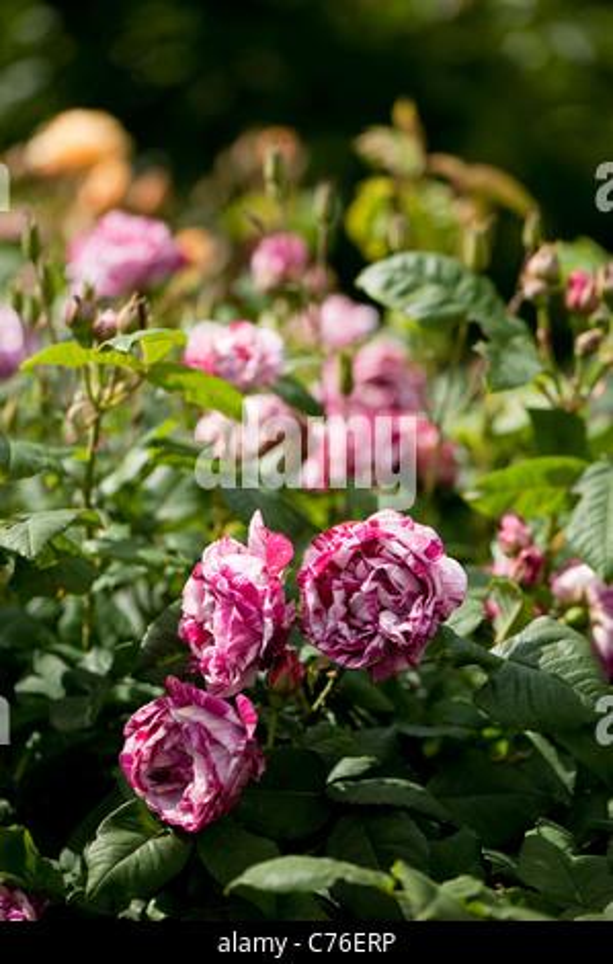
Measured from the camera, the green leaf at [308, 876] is 82.9 cm away.
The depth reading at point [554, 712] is 94.3 cm.
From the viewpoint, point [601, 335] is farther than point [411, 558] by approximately 26.4 cm.
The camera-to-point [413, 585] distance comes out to 92.1 cm.
